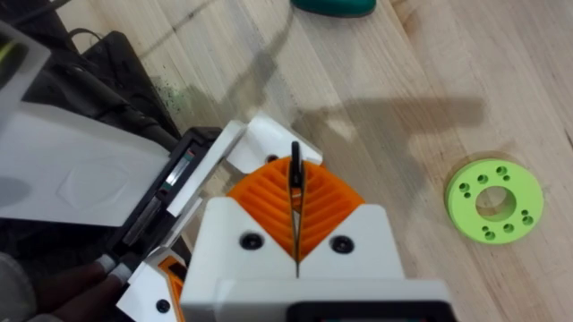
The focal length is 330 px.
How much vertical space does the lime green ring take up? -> around 0.8 inches
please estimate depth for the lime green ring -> around 13.1 inches
